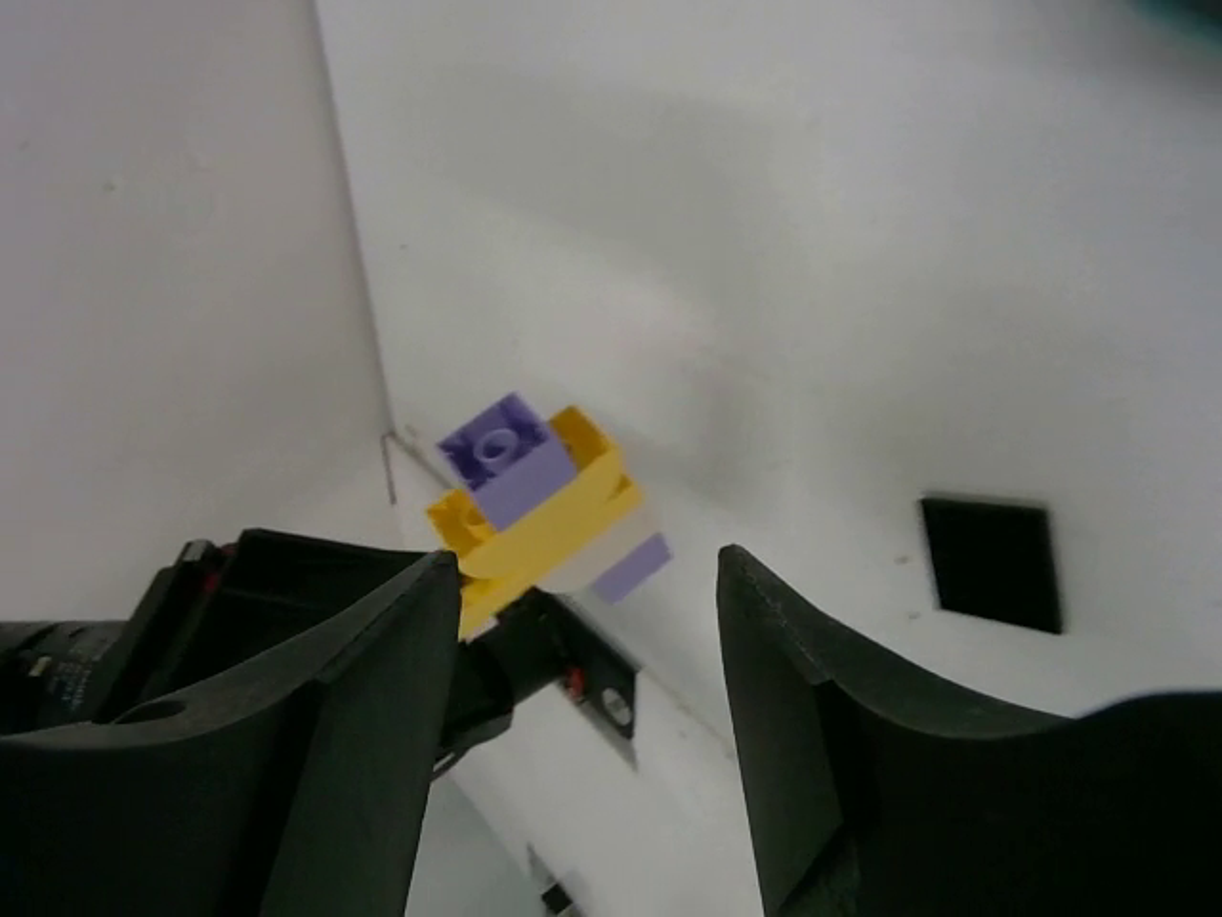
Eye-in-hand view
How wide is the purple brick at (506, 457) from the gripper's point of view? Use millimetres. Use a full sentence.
The purple brick at (506, 457) is approximately 31 millimetres in width.
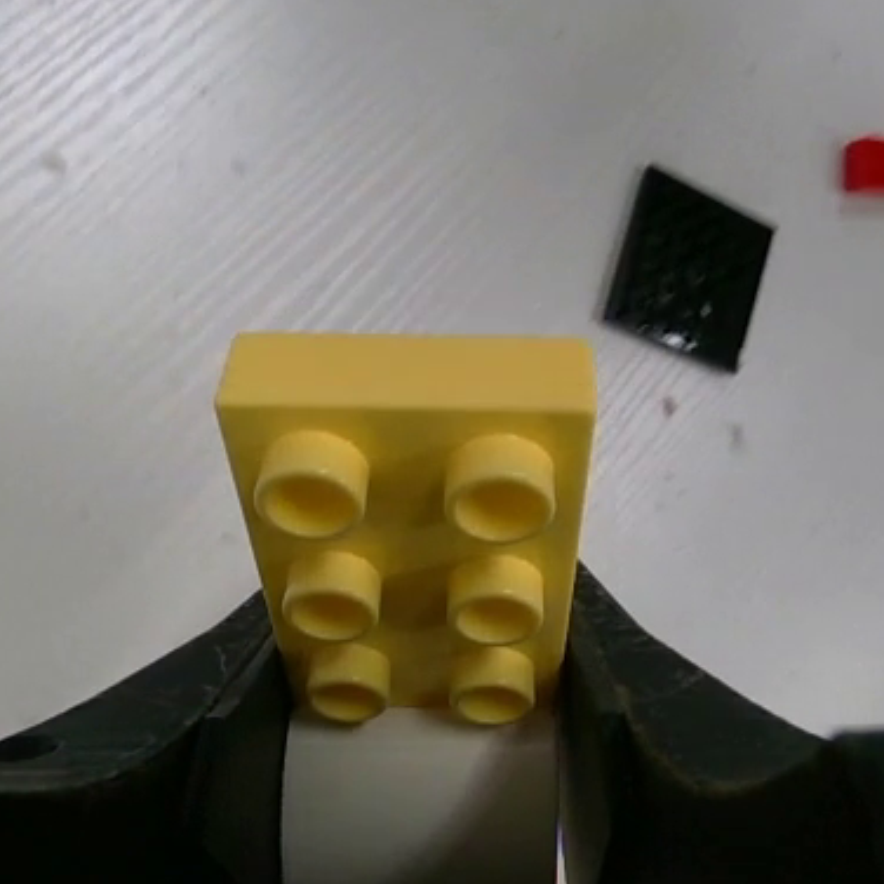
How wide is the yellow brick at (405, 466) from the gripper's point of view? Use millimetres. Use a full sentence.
The yellow brick at (405, 466) is approximately 32 millimetres in width.
